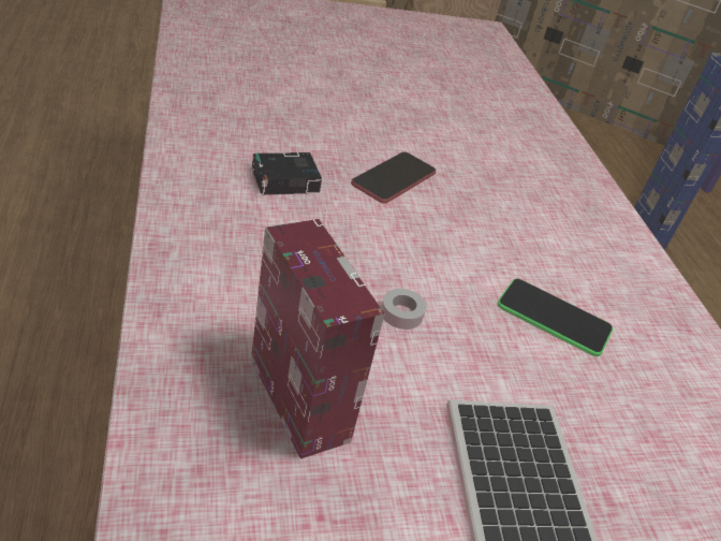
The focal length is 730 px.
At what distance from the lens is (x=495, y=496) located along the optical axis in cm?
74.2

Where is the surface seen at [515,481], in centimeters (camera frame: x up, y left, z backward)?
(-22.2, -16.3, -76.0)

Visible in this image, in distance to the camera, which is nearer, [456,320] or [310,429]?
[310,429]

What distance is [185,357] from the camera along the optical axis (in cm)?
83.6

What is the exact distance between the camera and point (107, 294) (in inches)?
83.21

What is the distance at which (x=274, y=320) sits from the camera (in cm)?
75.3

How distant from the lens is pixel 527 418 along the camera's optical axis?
829 millimetres

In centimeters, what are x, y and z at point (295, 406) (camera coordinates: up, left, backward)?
(-13.8, 6.6, -74.2)

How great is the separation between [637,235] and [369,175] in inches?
18.01

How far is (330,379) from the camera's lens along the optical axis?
689 mm

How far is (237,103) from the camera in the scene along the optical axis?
4.260 ft

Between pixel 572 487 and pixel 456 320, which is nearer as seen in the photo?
pixel 572 487

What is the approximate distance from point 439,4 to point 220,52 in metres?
0.764

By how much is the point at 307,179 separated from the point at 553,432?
1.720 ft

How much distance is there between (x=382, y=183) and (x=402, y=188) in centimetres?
3.4

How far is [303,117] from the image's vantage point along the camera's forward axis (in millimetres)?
1301

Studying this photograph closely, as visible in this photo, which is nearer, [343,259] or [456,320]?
[343,259]
